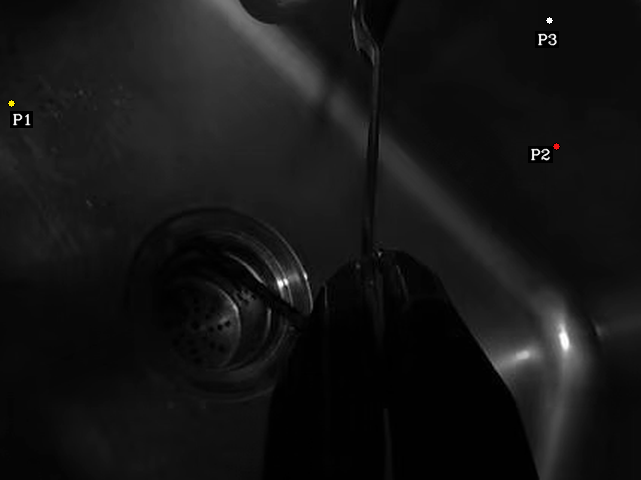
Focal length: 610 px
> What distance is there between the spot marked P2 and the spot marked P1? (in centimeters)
29.8
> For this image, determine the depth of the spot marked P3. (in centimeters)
29.7
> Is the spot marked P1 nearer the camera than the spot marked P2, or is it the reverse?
spot marked P1
